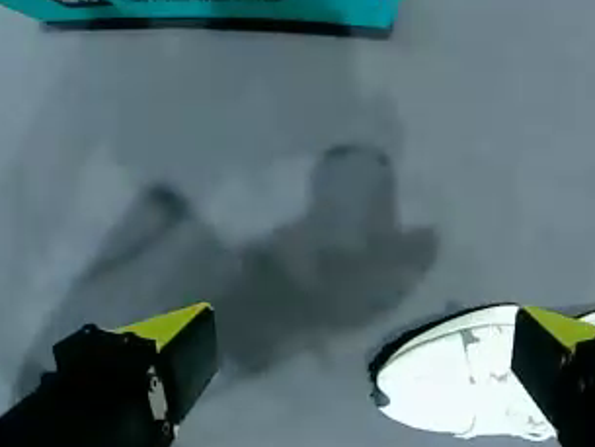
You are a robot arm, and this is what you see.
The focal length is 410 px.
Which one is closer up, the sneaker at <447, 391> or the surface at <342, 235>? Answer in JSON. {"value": "sneaker at <447, 391>"}
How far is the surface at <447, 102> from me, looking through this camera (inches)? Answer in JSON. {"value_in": 12}
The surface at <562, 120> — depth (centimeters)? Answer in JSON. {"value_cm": 30}
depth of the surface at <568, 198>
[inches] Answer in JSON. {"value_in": 12}
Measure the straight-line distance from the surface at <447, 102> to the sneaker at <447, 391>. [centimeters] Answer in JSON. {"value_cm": 24}
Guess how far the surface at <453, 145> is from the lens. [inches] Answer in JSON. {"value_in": 12}
